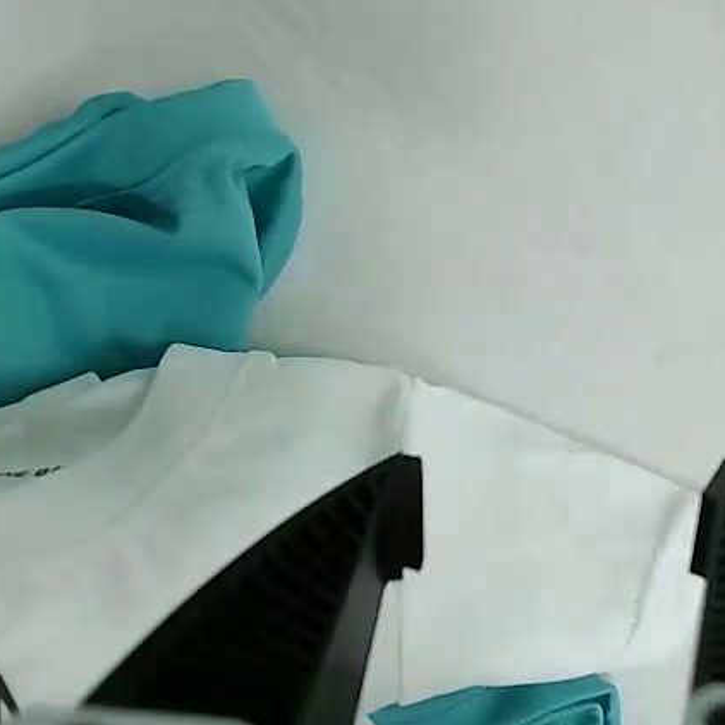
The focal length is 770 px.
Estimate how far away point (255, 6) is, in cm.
23.9
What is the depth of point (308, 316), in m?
0.242
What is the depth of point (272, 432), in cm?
21.3
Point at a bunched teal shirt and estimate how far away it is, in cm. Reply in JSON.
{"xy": [100, 275], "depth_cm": 21.4}
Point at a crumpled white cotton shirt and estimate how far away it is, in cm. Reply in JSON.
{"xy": [148, 473], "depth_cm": 19.9}
